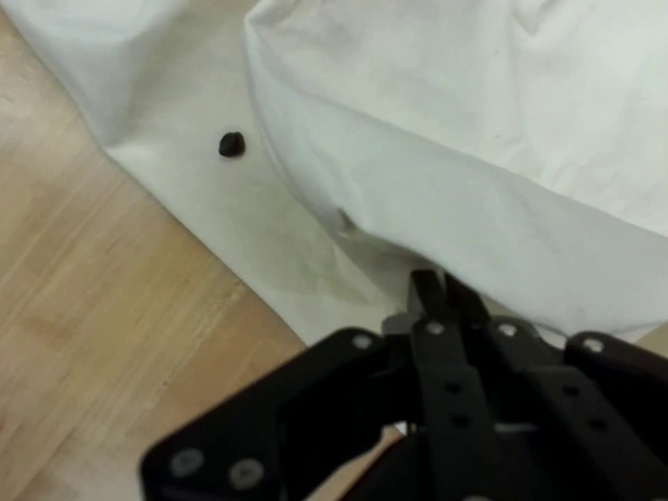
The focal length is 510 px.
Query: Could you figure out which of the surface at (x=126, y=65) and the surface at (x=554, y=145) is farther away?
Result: I'd go with the surface at (x=554, y=145).
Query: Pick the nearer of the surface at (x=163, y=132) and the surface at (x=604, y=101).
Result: I'd say the surface at (x=163, y=132).
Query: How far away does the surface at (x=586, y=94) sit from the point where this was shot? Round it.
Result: Looks like 11 in.
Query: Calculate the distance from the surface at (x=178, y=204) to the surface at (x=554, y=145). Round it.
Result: Approximately 8 in.
